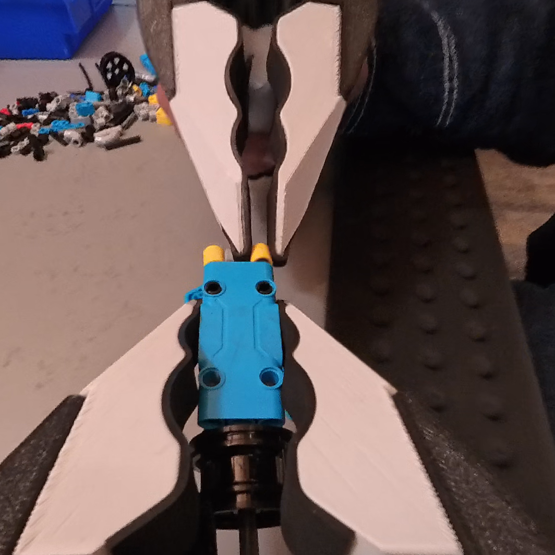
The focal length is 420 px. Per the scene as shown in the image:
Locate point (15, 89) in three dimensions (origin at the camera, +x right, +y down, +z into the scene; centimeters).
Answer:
(-26.6, -18.2, 44.4)

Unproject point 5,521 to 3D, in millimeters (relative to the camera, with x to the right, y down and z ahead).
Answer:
(-43, 39, 58)

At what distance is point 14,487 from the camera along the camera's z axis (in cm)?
6.3

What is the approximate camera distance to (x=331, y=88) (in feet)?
0.547

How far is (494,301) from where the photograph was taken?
230mm

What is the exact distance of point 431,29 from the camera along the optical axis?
0.957 feet

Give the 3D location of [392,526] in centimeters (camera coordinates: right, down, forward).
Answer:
(1.8, 4.0, 6.2)

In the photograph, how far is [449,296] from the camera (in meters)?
0.231

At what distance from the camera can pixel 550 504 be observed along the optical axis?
6.09 inches

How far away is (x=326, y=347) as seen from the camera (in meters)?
0.109

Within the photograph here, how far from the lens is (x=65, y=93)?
1.404ft

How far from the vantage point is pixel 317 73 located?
16.9 cm
